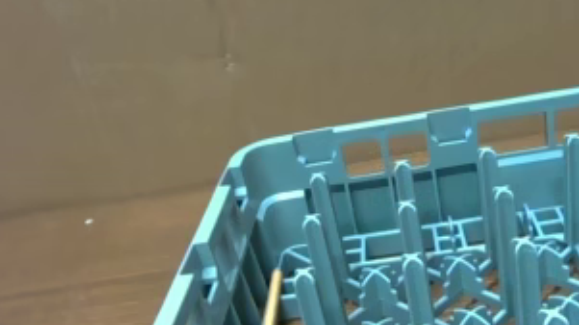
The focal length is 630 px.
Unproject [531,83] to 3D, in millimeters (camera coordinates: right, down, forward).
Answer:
(236, -77, 586)

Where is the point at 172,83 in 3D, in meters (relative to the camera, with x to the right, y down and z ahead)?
(-0.112, -0.076, 0.628)

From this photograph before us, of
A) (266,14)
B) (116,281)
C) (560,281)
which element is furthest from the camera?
(266,14)

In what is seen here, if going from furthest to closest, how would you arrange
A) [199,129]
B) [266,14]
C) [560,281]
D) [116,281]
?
1. [199,129]
2. [266,14]
3. [116,281]
4. [560,281]

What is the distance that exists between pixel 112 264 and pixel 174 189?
13.9 centimetres

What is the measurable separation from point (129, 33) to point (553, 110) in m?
0.40

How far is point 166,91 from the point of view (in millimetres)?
633

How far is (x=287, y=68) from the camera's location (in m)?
0.61

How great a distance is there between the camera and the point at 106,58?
62.5 centimetres

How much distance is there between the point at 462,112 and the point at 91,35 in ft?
1.22

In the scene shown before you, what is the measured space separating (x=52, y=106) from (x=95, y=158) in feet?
0.21

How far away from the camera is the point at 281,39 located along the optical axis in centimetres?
59.7

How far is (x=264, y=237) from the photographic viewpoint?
1.463 feet

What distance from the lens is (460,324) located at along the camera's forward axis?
32.8cm

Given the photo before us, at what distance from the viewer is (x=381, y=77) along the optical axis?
23.69 inches

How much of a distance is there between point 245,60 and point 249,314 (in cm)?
29.8

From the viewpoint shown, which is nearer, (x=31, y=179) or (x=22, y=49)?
(x=22, y=49)

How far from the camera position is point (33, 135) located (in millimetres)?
672

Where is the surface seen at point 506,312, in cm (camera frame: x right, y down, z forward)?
(12.9, 8.9, 35.5)

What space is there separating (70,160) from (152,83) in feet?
0.43

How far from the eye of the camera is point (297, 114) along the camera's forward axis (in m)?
0.63

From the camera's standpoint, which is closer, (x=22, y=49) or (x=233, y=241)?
(x=233, y=241)
